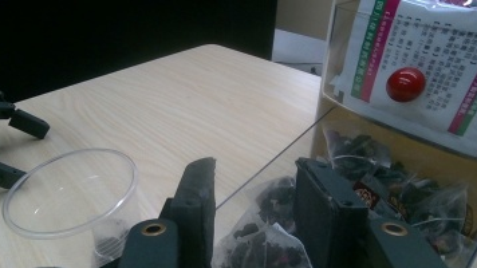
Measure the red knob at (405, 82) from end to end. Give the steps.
True size ≈ 1.6 cm
Edge pixels: (405, 67), (405, 101)
Size in pixels = 101 − 67 = 34 px
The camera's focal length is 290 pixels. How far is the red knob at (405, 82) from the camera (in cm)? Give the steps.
Depth = focal length × true size / size in pixels = 290 × 1.6 / 34 = 13.6 cm
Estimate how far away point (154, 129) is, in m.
0.377
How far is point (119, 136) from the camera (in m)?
0.368
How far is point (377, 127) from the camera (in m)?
0.197
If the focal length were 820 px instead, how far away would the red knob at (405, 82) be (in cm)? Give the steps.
Depth = focal length × true size / size in pixels = 820 × 1.6 / 34 = 38.6 cm
